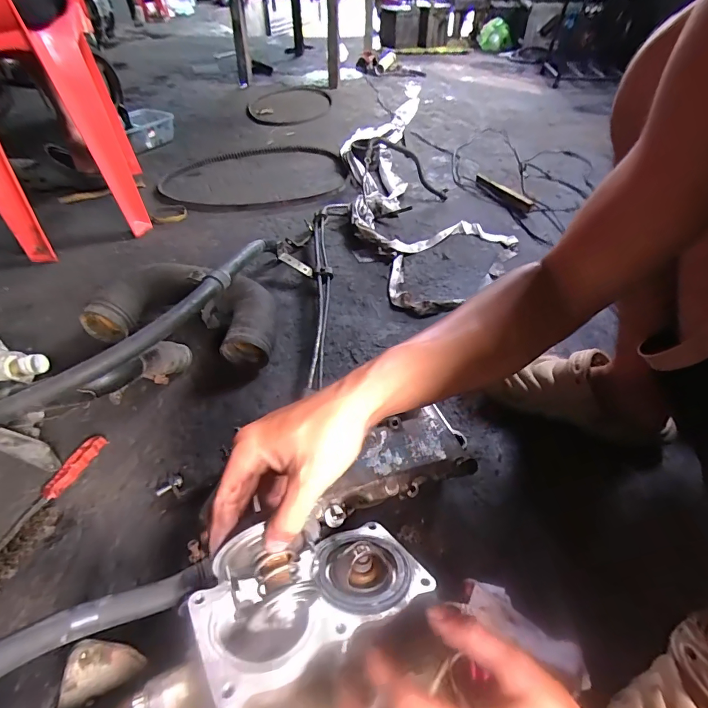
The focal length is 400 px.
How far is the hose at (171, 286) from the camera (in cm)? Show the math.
Edges: (83, 308), (274, 340)
True size ≈ 33.9 cm
Apparent size = √((274 - 83)² + (340 - 308)²) = 194 px
Distance = focal length × true size / apparent size = 400 × 33.9 / 194 = 69.9 cm
